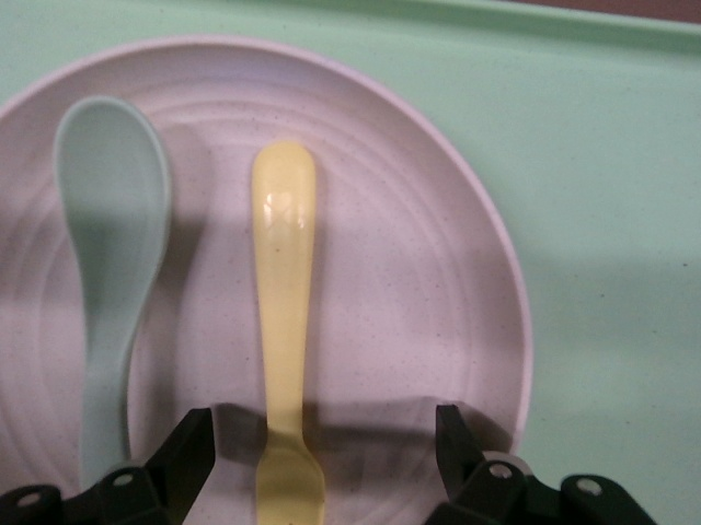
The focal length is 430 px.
Q: Which way — right or left — should the gripper move to back off from the spoon at column 113, row 181?
A: right
Q: relative to the plate at column 420, row 322, is the spoon at column 113, row 181 left or right in the picture?
A: left
Q: Can you say whether the tray at column 567, row 106 must move left to come in line with the gripper, which is not moving? (Y/N)
A: Y
